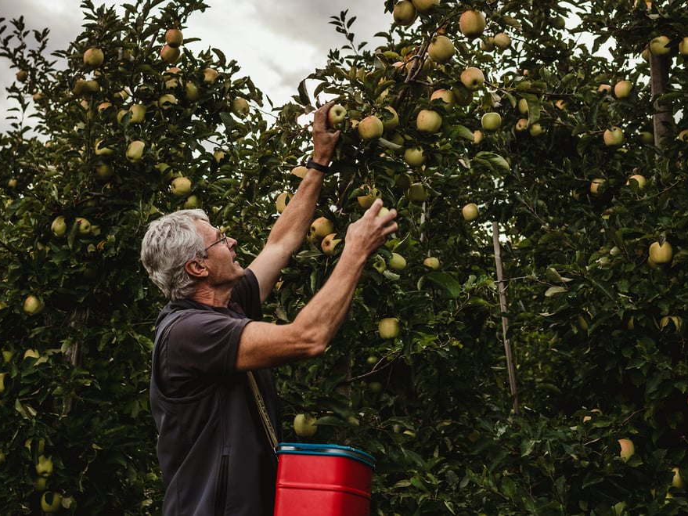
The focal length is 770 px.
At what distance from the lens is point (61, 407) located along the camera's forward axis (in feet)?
10.5

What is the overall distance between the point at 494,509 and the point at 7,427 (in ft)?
6.72

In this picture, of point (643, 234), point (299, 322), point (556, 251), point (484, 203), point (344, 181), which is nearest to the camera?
point (299, 322)

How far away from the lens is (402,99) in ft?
8.42

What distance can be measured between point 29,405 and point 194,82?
64.3 inches

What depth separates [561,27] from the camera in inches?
173

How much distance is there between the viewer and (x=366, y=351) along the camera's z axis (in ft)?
12.7

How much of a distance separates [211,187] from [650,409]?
2104mm

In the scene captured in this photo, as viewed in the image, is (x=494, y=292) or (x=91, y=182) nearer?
(x=91, y=182)

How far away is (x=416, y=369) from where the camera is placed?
420cm

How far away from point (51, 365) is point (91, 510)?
67 cm

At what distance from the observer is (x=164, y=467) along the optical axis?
2100 mm

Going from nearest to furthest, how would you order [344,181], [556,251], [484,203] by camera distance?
[344,181]
[556,251]
[484,203]

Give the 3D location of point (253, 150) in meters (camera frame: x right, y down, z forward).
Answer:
(-0.41, -0.48, 3.43)

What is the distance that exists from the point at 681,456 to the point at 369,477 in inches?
73.9

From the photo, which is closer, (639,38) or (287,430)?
(287,430)

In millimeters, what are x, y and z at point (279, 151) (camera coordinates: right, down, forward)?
(-242, -395, 2845)

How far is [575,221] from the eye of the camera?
414 cm

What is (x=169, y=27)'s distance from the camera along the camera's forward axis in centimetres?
365

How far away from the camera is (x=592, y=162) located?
411 cm

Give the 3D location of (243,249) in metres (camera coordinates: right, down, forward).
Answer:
(-0.43, -0.04, 3.27)

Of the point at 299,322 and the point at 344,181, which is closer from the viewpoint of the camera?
the point at 299,322

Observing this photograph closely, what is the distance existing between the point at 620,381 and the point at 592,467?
38 cm
